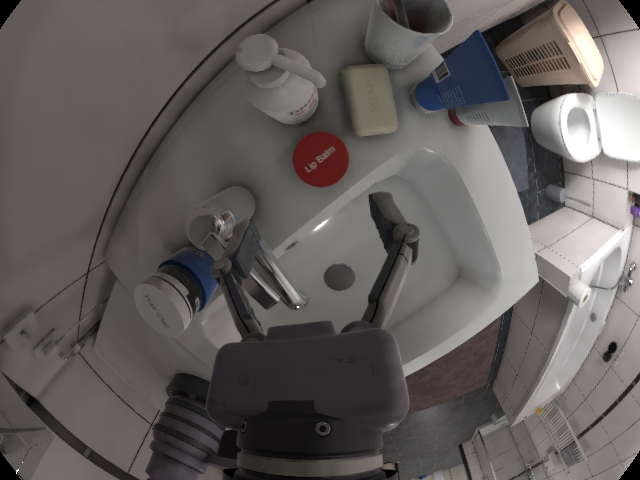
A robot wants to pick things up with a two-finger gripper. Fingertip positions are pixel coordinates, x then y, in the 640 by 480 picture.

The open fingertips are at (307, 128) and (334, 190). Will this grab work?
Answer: No

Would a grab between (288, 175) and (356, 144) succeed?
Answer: Yes

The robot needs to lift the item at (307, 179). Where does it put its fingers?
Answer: [[284, 165], [359, 154]]

